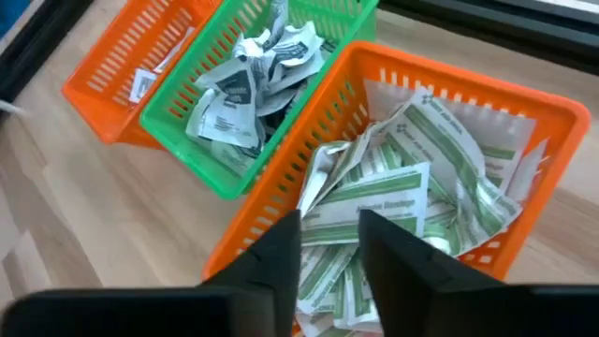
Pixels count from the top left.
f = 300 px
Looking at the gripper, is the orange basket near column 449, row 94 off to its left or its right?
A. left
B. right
B
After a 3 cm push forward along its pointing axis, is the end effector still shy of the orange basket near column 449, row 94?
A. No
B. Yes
B
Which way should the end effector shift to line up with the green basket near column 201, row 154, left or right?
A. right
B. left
B
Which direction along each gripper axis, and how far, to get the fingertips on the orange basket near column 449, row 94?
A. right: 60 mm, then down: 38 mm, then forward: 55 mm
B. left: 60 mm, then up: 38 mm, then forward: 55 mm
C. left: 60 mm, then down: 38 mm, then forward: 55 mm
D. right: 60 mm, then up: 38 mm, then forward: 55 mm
D
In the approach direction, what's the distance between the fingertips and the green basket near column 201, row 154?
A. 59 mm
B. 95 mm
B
